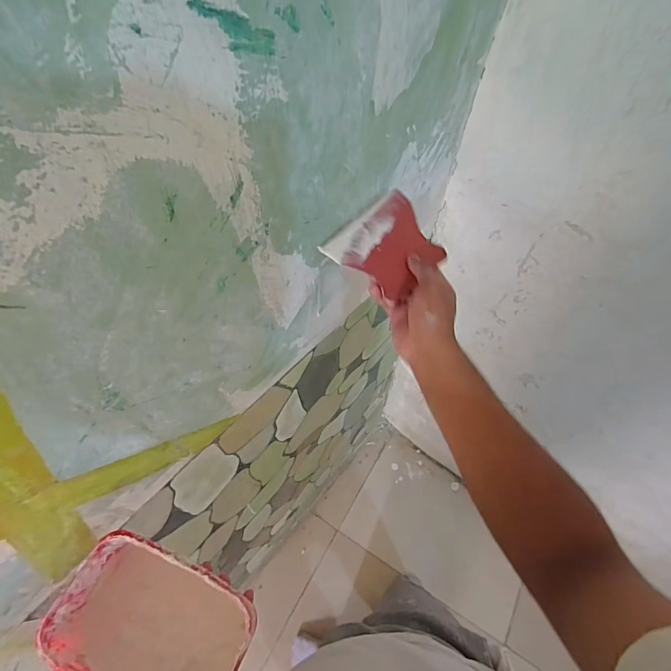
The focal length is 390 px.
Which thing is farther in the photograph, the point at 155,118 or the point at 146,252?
the point at 146,252

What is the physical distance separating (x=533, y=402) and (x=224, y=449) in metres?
0.702

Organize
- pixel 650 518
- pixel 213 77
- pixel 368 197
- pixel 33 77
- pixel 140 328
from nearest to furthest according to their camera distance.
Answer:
pixel 33 77 < pixel 213 77 < pixel 140 328 < pixel 368 197 < pixel 650 518

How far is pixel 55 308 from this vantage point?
254 millimetres

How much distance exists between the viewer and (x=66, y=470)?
350 millimetres

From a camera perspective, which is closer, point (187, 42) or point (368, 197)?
point (187, 42)

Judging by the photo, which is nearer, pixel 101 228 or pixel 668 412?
pixel 101 228

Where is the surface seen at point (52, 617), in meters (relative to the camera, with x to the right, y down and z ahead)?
(-0.231, 0.230, 0.315)

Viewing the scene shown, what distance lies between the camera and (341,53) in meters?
0.320

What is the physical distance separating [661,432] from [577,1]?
74.1 centimetres

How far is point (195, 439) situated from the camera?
50.7 centimetres

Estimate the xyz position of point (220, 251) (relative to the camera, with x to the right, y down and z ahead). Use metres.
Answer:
(-0.103, -0.075, 0.345)

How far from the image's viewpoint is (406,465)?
150.2 cm

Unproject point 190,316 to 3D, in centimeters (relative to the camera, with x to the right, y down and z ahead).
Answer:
(-13.6, -1.8, 36.2)

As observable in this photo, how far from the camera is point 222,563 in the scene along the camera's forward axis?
909 millimetres

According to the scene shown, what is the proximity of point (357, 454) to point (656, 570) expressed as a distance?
0.923 meters

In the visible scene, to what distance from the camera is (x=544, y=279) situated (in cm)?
68.5

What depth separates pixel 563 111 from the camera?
510 millimetres

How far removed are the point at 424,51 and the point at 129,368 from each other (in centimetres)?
43.2

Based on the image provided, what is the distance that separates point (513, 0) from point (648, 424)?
76.5 centimetres

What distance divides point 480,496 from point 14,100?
1.434 feet

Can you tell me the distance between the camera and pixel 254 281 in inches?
16.07

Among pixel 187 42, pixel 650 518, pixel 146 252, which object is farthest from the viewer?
pixel 650 518
